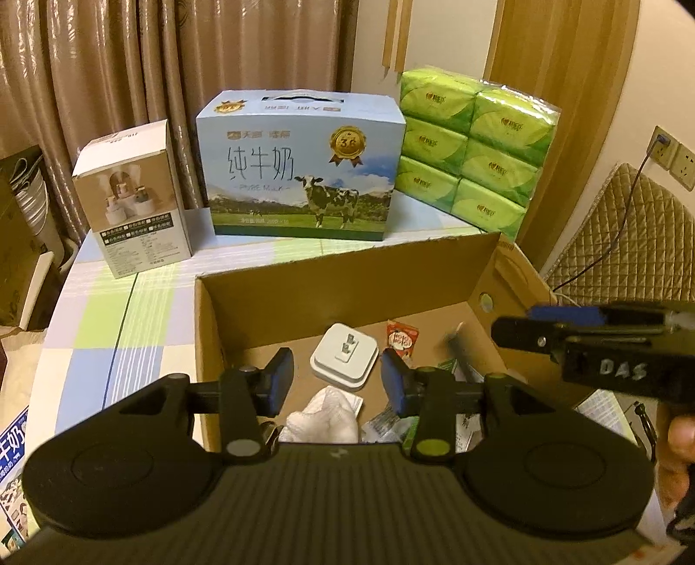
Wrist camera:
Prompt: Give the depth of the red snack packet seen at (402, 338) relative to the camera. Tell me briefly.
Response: It's about 370 millimeters away.

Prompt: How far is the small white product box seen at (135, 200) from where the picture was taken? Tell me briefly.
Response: Roughly 347 millimeters.

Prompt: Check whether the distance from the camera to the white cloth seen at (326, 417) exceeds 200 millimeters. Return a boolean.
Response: true

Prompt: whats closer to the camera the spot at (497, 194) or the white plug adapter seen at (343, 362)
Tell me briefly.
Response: The nearer one is the white plug adapter seen at (343, 362).

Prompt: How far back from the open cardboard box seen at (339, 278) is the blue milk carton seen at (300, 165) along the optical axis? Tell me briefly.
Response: I'd say 94 millimeters.

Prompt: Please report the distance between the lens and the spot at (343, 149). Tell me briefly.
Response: About 398 millimeters from the camera.

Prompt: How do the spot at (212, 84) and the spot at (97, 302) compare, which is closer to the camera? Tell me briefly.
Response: That's the spot at (97, 302).

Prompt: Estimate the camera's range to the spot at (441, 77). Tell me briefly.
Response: Its depth is about 433 millimeters.

